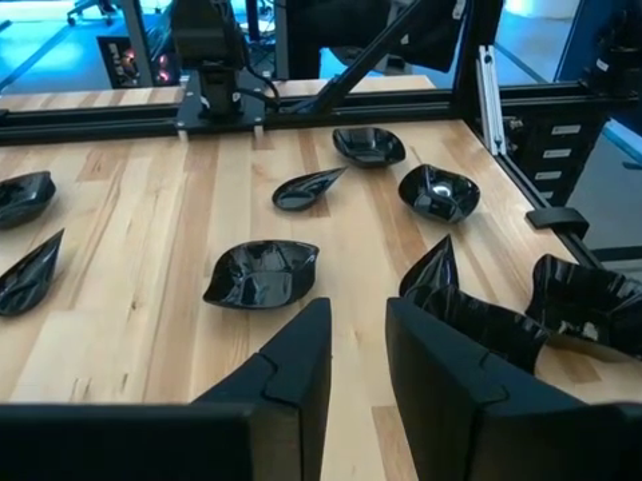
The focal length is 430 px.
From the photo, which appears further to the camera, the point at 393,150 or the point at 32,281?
the point at 393,150

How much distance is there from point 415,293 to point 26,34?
480.5 centimetres

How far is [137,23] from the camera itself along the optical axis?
5.779 ft

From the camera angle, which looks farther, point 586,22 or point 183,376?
point 586,22

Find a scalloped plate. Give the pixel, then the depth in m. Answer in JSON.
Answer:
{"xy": [261, 273], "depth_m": 0.371}

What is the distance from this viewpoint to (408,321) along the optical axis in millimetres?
90

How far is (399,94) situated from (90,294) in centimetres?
52.7

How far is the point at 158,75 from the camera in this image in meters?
2.160

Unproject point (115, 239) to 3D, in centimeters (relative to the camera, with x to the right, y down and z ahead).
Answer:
(-21.4, -0.1, 45.1)

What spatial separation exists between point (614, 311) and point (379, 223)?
226mm

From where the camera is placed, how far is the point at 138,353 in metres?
0.343

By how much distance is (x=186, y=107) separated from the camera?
0.631m

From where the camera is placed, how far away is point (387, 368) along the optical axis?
33.1 cm

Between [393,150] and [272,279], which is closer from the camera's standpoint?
[272,279]

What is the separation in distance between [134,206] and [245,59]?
0.245 m

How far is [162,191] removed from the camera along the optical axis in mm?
519

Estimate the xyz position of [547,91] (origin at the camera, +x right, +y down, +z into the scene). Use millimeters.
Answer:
(361, -238, 688)

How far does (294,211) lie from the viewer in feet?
1.594
